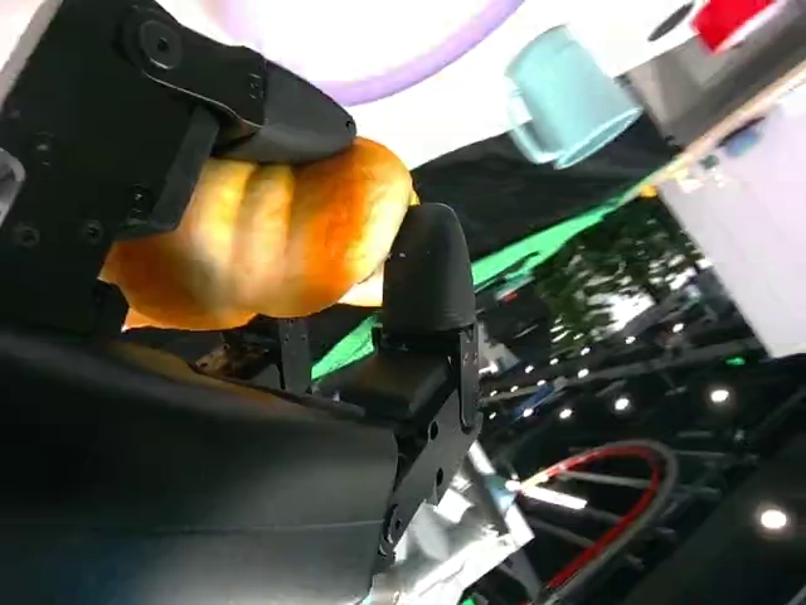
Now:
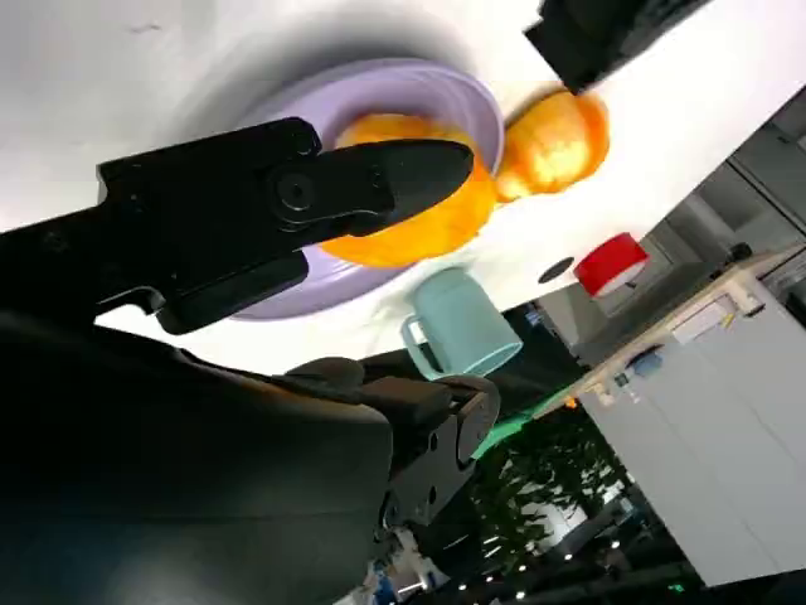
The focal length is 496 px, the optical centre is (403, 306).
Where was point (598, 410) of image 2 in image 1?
[679, 197]
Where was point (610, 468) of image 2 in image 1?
[681, 256]
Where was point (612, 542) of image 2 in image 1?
[675, 325]
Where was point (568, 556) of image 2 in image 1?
[630, 339]
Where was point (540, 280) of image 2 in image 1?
[651, 37]
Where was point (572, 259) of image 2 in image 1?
[690, 6]
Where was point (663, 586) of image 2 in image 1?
[722, 360]
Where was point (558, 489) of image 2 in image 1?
[626, 280]
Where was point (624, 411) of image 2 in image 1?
[707, 196]
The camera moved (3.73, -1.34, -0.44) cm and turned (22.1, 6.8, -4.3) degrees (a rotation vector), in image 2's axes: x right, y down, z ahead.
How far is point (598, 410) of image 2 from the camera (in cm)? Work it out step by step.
In image 1: (679, 197)
Lens distortion: small
With the camera's turn undone = (679, 197) rotated by (-22.1, -6.8, 4.3) degrees = (605, 409)
Disparity in x = 605 - 598 = 7 px, too small to triangulate
Estimated depth ≈ 255.4 cm
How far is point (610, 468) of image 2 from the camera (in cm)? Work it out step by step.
In image 1: (681, 256)
Lens distortion: small
With the camera's turn undone = (681, 256) rotated by (-22.1, -6.8, 4.3) degrees = (613, 468)
Disparity in x = 613 - 610 = 3 px, too small to triangulate
Estimated depth ≈ 405.0 cm
